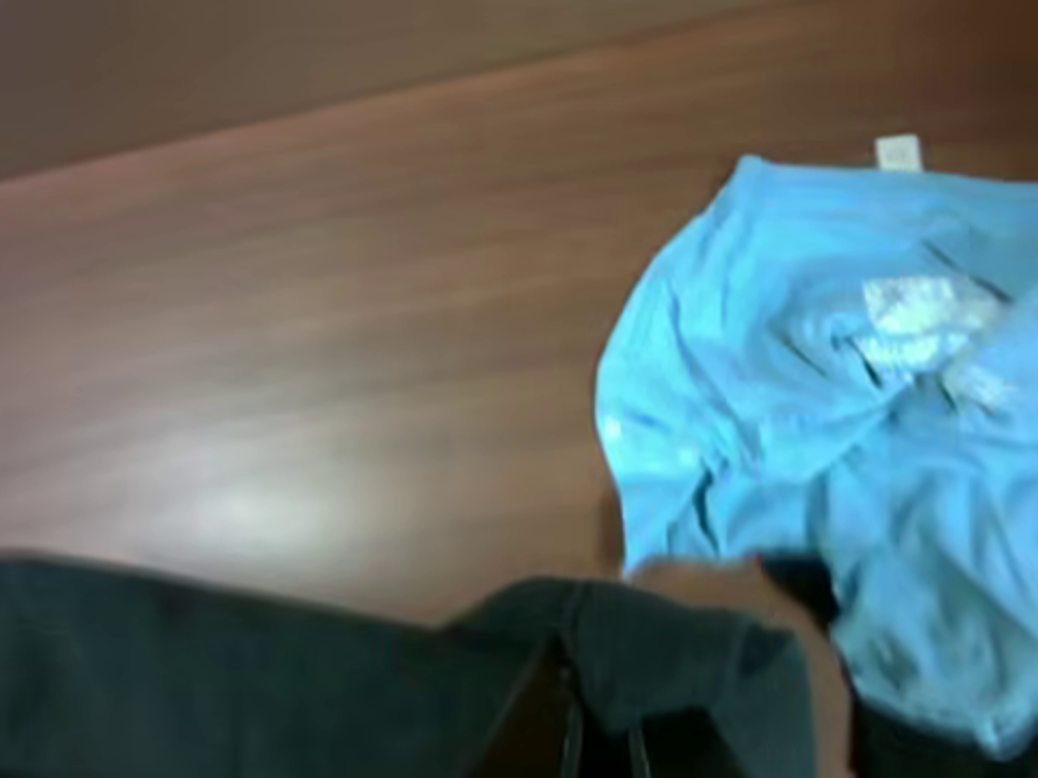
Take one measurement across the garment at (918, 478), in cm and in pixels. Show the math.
Physical span ≈ 32.1 cm
Edge pixels: (851, 670), (1021, 185)
Span in pixels = √((1021 − 851)² + (670 − 185)²) = 514 px
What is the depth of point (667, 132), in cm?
49.2
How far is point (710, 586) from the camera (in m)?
0.43
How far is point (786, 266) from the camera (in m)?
0.45
